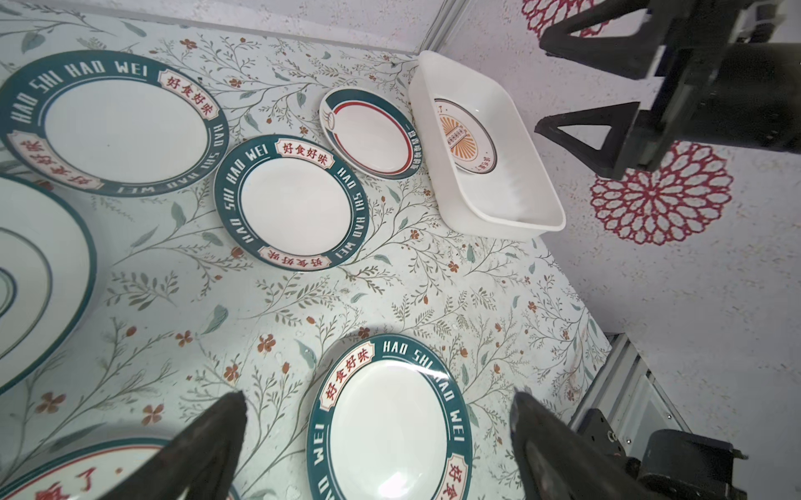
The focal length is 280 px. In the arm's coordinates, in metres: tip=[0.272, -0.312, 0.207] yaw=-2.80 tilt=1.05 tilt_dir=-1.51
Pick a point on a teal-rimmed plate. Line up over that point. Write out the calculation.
Teal-rimmed plate: at (388, 441)
Spot straight below the gripper: (285, 413)
Gap right in the picture ≈ 0.106 m
Gap up in the picture ≈ -0.024 m
Picture right, in the arm's axes = (cos(yaw), sin(yaw)) = (cos(-2.80), sin(-2.80)) = (-0.942, -0.335)
Picture up, in the arm's axes = (-sin(yaw), cos(yaw)) = (0.335, -0.942)
Move = gap right * picture right + gap up * picture up = 0.106 * (-0.942, -0.335) + (-0.024) * (0.335, -0.942) = (-0.108, -0.013) m
Goal = tip + move = (0.272, -0.312) + (-0.108, -0.013) = (0.164, -0.325) m
Length of the move = sqrt((-0.108)^2 + (-0.013)^2) = 0.109 m
Lined up before the move (within 0.02 m)? 0.109 >= 0.02, so no
